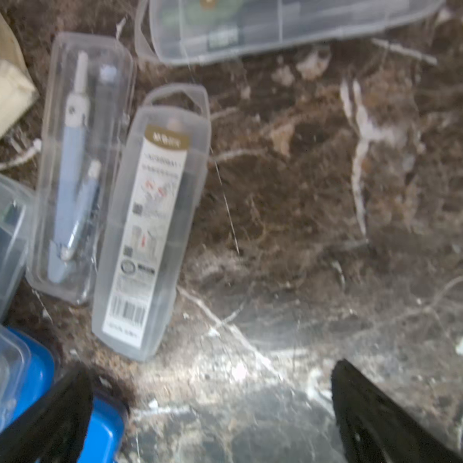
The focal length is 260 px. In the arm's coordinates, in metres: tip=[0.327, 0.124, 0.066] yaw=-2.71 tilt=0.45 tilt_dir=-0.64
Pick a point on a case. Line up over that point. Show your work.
Case: pixel (92, 68)
Going straight down, the gripper lands at: (234, 317)
Error right in the picture ≈ -0.078 m
Error up in the picture ≈ 0.130 m
Picture right, in the arm's axes = (cos(yaw), sin(yaw)) = (cos(-2.71), sin(-2.71)) = (-0.908, -0.418)
Picture up, in the arm's axes = (-sin(yaw), cos(yaw)) = (0.418, -0.908)
Move = error right · picture right + error up · picture up = -0.078 · (-0.908, -0.418) + 0.130 · (0.418, -0.908) = (0.125, -0.085) m
New position = tip + move = (0.327, 0.124) + (0.125, -0.085) = (0.452, 0.039) m
Distance to move = √(0.125² + (-0.085)²) = 0.151 m
Lined up before moving (within 0.02 m)? 0.151 ≥ 0.02, so no
